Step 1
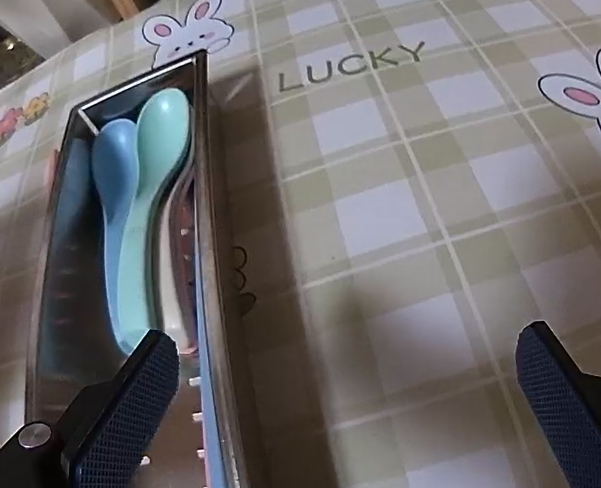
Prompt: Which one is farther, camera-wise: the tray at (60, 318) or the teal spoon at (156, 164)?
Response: the teal spoon

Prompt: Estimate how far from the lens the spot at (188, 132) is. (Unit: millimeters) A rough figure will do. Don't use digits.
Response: two hundred thirty-seven millimetres

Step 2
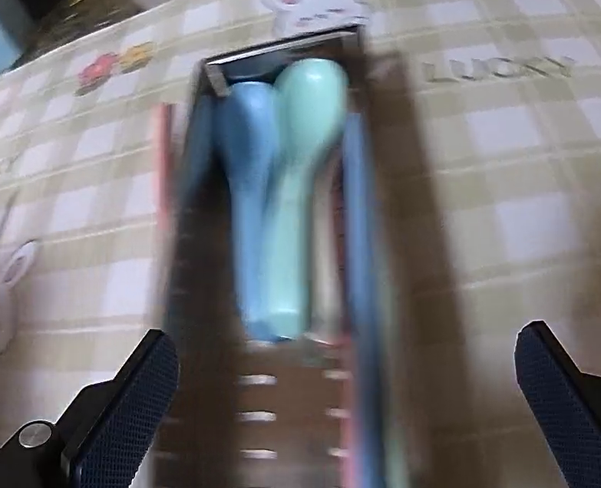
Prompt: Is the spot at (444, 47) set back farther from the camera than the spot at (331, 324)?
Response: yes

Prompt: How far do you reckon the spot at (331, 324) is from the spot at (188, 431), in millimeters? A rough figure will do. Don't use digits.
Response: seventy millimetres

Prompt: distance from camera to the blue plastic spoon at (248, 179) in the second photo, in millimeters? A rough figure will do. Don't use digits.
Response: two hundred twenty-nine millimetres

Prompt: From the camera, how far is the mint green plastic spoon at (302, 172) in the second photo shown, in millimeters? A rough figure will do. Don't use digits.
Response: two hundred one millimetres

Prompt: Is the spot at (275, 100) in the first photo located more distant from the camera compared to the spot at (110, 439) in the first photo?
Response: yes

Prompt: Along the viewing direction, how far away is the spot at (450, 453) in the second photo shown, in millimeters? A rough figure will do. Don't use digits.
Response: one hundred fifty-two millimetres

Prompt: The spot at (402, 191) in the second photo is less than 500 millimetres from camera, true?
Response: yes

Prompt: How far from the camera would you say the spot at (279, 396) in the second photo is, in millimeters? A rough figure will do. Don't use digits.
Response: one hundred eighty-four millimetres

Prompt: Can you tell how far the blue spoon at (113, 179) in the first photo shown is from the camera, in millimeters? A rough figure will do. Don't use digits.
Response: two hundred fifty-six millimetres

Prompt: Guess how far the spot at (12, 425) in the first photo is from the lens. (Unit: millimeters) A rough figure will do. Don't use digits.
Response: two hundred six millimetres

